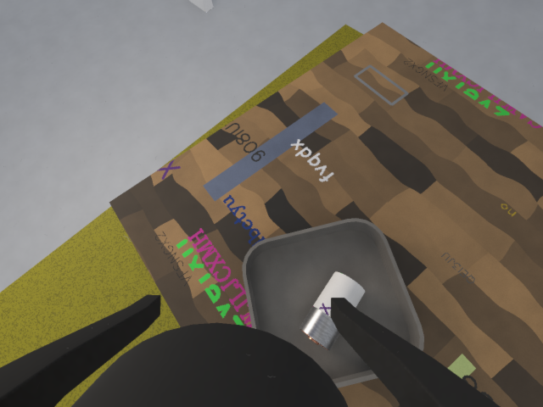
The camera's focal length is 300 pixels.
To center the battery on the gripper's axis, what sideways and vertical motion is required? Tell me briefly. The move is 5.0 centimeters right and 2.2 centimeters down.
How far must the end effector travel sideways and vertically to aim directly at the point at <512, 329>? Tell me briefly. That's 19.2 centimeters right and 3.8 centimeters down.
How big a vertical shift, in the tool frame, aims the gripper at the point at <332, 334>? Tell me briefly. That's 3.6 centimeters down, gripper frame.
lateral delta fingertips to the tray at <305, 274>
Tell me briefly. Just about 4.3 centimeters right.
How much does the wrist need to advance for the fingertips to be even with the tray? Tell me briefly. Looks like 8.6 centimeters.
